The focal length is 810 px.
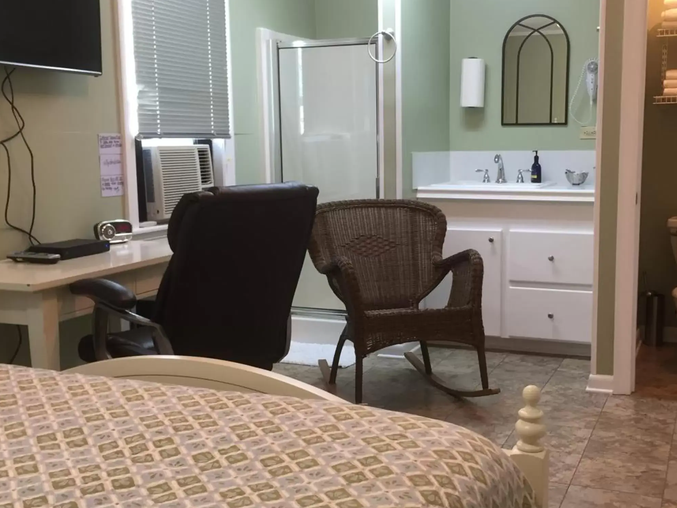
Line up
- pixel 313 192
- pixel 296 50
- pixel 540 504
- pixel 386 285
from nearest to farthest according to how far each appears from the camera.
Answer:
pixel 540 504 → pixel 313 192 → pixel 386 285 → pixel 296 50

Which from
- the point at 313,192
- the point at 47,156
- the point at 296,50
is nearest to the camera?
the point at 313,192

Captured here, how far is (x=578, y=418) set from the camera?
126 inches

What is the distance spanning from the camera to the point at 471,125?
4958mm

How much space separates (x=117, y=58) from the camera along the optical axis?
3.54m

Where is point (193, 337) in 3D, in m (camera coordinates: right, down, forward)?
(-0.44, 0.25, 2.47)

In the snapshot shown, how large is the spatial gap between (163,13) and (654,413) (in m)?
2.78

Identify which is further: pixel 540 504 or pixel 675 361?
pixel 675 361

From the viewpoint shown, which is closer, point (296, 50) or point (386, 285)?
point (386, 285)

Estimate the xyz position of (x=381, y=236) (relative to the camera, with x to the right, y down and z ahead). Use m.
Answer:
(0.21, -0.08, 3.86)

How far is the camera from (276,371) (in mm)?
3905

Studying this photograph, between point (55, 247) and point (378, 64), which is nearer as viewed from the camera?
point (55, 247)

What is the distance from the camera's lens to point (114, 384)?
4.68 ft

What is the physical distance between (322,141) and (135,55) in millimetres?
1235

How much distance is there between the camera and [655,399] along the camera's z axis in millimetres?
3439

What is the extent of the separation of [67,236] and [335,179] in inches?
64.7

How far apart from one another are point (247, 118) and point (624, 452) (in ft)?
8.69

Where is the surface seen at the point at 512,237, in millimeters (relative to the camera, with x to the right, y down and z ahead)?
(896, -87, 4150)

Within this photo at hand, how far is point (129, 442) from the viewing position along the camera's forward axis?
3.79 feet

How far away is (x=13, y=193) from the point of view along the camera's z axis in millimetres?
3064

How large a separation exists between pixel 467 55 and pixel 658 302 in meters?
1.85

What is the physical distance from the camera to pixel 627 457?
9.19 ft

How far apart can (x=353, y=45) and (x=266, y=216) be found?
7.13 ft
